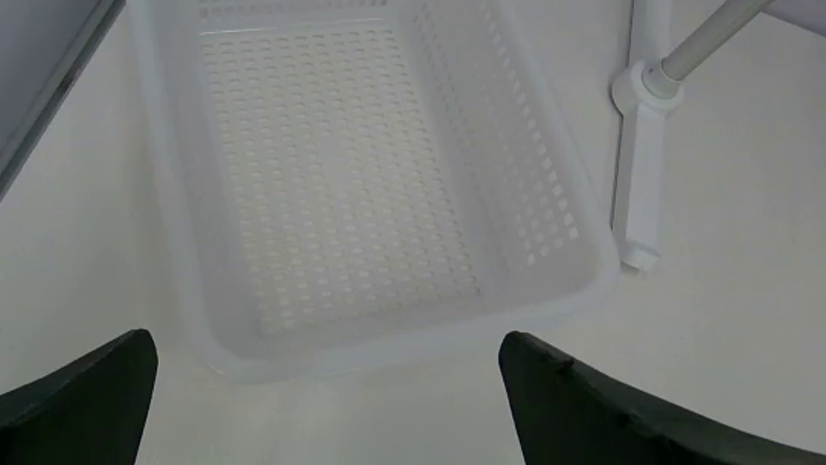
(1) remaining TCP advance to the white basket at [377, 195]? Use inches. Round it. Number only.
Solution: 10
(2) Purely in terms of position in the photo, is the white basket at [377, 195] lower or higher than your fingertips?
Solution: Higher
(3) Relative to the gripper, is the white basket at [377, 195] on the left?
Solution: No
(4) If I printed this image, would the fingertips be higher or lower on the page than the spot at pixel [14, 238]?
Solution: Lower
